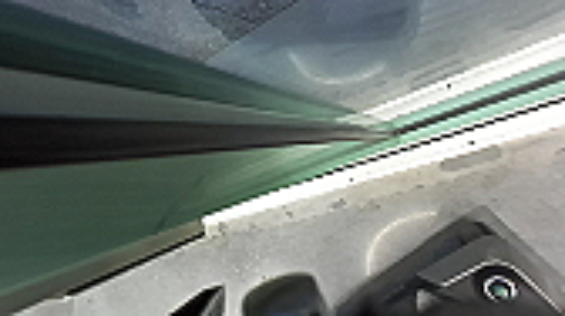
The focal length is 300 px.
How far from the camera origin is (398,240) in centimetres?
91.3

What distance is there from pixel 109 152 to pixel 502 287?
2.644 ft

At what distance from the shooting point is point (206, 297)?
146 mm

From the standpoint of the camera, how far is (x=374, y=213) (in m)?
0.937

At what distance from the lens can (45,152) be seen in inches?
4.21

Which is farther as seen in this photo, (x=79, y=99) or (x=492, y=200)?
(x=492, y=200)

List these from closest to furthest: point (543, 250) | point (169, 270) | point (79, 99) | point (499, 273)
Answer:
point (79, 99) < point (499, 273) < point (543, 250) < point (169, 270)

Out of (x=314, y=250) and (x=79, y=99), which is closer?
(x=79, y=99)

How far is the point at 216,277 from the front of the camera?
121.4 centimetres

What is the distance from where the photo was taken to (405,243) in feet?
2.975

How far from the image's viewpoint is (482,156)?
810 millimetres

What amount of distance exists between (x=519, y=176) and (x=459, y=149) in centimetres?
15.5

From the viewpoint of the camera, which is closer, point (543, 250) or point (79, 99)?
point (79, 99)

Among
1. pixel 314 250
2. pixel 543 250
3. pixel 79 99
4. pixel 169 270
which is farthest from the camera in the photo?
pixel 169 270

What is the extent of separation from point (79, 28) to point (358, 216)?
0.922 m

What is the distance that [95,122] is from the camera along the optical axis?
4.99 inches

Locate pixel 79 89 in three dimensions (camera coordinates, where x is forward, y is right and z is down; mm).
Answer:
(135, -90, -31)

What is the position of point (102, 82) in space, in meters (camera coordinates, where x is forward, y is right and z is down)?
(0.149, -0.088, -0.037)

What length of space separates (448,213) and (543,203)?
0.706 ft

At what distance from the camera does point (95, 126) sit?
0.413ft

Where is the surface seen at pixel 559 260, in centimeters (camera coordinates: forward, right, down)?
(76.8, 70.6, 26.1)

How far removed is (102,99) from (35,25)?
37 mm

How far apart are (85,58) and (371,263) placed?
3.179 ft
